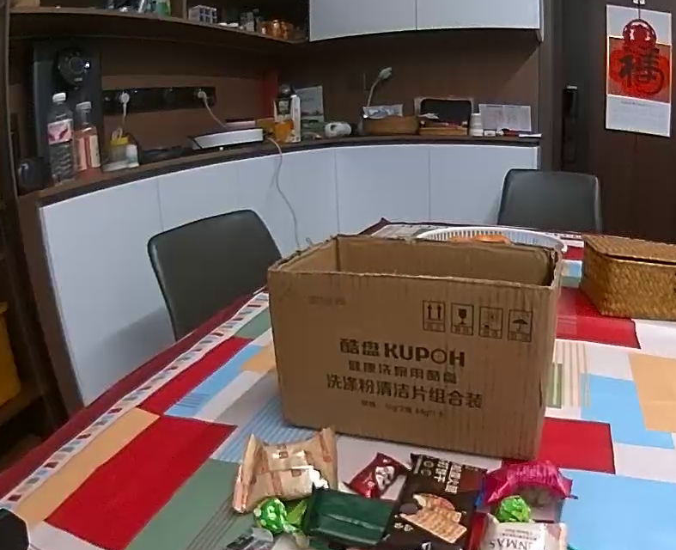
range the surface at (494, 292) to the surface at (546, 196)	168 centimetres
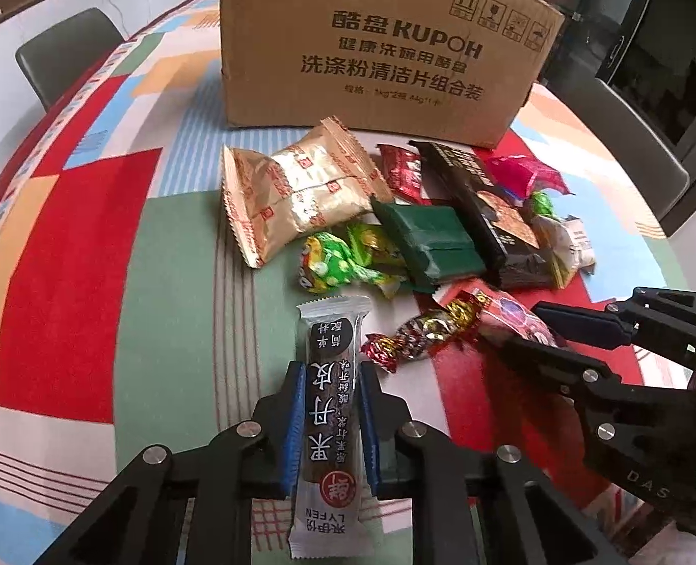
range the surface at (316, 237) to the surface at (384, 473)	10 centimetres
